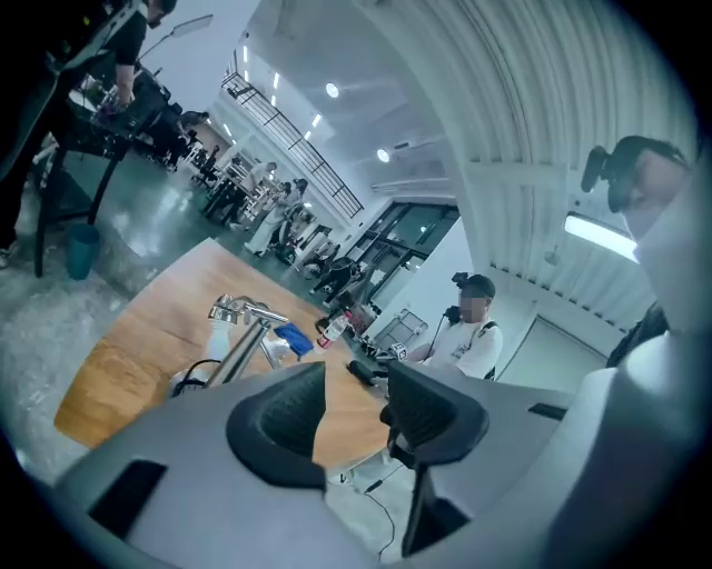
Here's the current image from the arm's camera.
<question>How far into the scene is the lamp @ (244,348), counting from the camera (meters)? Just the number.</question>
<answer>0.19</answer>
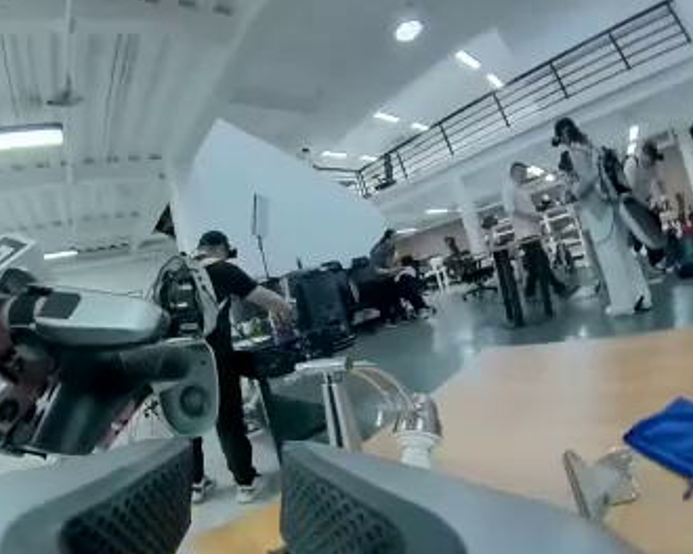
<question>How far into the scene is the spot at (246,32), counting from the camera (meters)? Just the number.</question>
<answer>1.59</answer>
